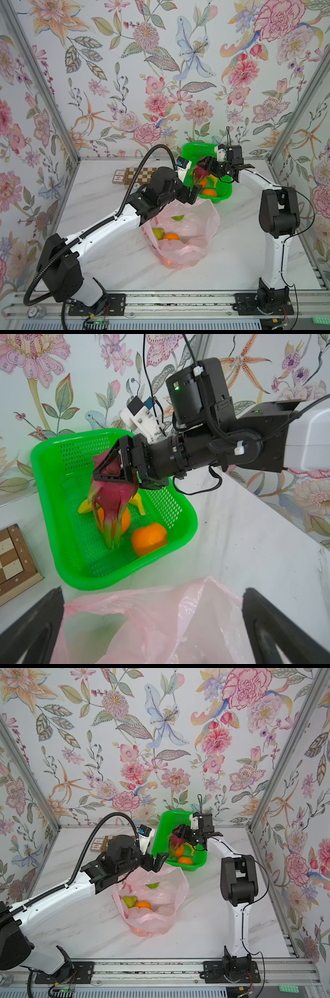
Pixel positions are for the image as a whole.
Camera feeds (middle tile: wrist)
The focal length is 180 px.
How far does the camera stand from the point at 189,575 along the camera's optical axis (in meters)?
0.401

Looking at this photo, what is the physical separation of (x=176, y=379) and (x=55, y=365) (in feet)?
1.044

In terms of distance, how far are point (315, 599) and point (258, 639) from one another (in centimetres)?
46.1

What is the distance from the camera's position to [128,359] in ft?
1.565

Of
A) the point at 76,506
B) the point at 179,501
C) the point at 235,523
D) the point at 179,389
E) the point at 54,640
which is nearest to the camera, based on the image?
the point at 54,640

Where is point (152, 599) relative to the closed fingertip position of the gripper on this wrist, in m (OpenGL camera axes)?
(-0.007, -0.056, -0.114)

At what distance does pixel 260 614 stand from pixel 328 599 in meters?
0.492

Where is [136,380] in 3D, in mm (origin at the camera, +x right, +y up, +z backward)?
(-87, 325, -533)

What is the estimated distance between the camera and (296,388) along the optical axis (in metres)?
0.484

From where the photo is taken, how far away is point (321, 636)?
381mm

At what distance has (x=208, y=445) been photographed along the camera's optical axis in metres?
0.233

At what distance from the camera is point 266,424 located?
0.639 ft

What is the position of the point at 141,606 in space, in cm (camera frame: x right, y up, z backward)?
(-2.6, -11.2, -20.8)

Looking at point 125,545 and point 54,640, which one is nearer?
point 54,640

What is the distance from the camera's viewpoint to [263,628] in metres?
0.083

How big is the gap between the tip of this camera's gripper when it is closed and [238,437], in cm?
17.9

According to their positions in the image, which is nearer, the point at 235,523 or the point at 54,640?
the point at 54,640

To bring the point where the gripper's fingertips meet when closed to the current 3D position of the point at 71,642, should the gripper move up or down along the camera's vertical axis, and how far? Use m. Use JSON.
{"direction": "down", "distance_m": 0.166}

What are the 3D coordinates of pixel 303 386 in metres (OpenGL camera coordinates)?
(0.340, 0.260, -0.473)

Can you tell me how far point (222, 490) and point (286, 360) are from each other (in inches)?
13.42

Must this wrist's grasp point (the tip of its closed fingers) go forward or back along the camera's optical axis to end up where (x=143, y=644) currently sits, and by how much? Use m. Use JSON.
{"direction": "forward", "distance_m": 0.086}

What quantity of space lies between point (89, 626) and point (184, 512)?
0.841 feet

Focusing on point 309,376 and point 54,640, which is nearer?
point 54,640

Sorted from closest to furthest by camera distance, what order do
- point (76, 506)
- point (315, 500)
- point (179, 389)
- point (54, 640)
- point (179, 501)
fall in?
1. point (54, 640)
2. point (179, 389)
3. point (179, 501)
4. point (76, 506)
5. point (315, 500)

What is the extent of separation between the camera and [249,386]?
1.818ft

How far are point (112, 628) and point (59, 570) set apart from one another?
13.6cm

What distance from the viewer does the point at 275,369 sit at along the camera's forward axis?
1.627 feet
